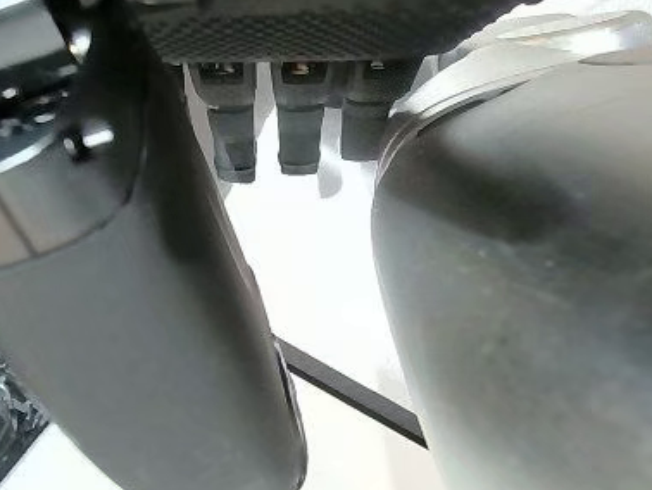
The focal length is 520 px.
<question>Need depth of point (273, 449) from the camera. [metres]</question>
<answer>Point (273, 449) sits about 0.092 m away.</answer>
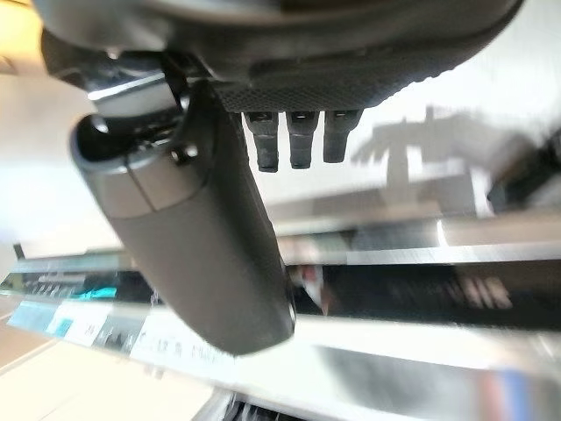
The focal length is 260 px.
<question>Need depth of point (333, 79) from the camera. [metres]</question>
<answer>Point (333, 79) sits about 0.061 m away.</answer>
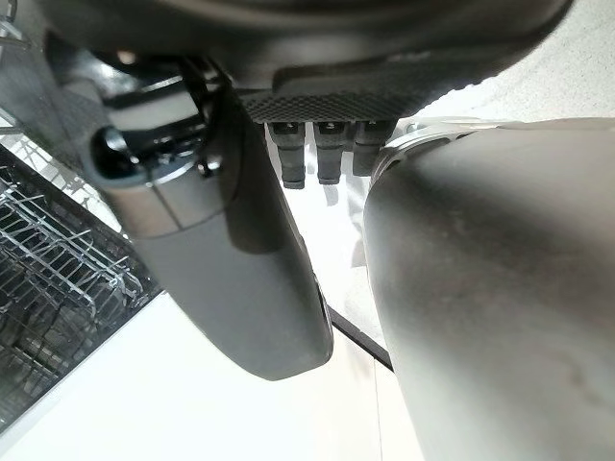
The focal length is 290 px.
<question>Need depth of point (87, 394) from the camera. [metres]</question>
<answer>Point (87, 394) sits about 0.331 m away.</answer>
